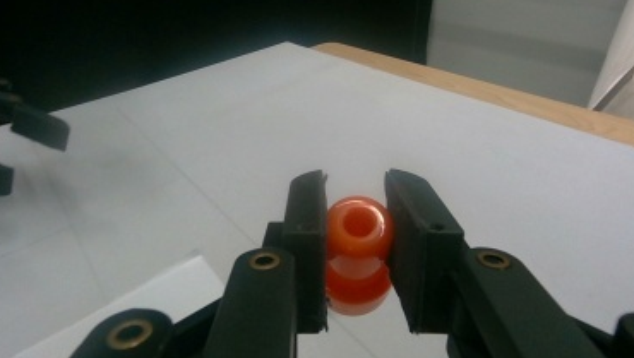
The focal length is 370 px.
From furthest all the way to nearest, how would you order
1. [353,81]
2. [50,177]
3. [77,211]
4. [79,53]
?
[79,53] > [353,81] > [50,177] > [77,211]

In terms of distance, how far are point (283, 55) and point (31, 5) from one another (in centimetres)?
33.6

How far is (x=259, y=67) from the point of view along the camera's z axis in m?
0.54

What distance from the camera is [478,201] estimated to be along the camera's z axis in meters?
0.27

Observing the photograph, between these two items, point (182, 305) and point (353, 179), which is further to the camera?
point (353, 179)

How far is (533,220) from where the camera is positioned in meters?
0.25

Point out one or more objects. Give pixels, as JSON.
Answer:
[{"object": "orange-red spool-shaped stamp", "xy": [355, 252]}]

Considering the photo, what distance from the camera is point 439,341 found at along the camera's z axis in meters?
0.19

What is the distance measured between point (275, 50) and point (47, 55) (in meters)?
0.32

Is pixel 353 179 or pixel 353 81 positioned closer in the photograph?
pixel 353 179

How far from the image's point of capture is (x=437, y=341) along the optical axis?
0.617 feet

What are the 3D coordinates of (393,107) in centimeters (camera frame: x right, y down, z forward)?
(8.4, -7.9, 40.7)

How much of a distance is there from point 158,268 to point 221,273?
44 millimetres

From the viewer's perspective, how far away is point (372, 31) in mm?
1169

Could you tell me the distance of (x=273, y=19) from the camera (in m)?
0.81

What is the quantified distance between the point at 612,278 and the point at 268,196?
230mm

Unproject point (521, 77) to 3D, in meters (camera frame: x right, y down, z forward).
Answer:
(0.850, -0.420, 1.523)

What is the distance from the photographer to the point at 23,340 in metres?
0.21
